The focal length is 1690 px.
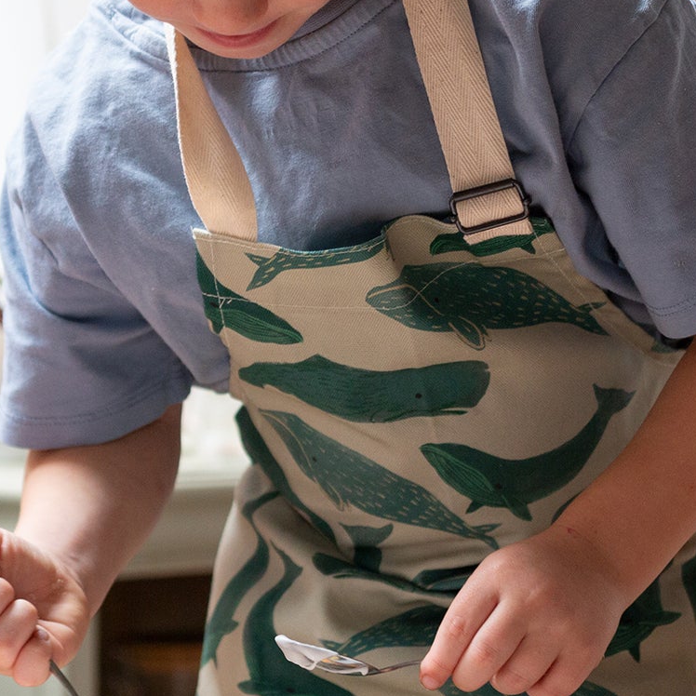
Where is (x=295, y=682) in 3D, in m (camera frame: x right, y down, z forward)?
(-0.03, 0.17, 0.87)

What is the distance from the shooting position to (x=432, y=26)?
29.8 inches

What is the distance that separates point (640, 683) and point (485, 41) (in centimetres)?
32

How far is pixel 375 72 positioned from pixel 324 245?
0.09 m

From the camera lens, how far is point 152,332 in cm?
93

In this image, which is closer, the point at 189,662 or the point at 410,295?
the point at 410,295

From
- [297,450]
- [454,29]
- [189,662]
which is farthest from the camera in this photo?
[189,662]

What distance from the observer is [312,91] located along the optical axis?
2.61ft

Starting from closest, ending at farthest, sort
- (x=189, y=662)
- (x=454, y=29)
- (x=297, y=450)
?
1. (x=454, y=29)
2. (x=297, y=450)
3. (x=189, y=662)

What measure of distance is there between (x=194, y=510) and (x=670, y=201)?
2.61ft

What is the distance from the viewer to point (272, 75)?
0.81 metres

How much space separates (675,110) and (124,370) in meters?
0.35

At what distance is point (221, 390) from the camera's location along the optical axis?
948 millimetres

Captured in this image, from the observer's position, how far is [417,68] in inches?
30.9

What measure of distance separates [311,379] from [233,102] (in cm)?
14

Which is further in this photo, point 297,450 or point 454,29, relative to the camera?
point 297,450

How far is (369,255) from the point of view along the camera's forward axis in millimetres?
785

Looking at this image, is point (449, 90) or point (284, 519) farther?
point (284, 519)

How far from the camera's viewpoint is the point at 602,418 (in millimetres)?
850

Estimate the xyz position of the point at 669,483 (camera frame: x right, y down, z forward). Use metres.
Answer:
(0.14, 0.06, 0.72)

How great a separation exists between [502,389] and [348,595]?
0.14m

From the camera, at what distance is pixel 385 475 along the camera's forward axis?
85 cm

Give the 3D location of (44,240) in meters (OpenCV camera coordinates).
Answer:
(-0.16, -0.06, 0.88)
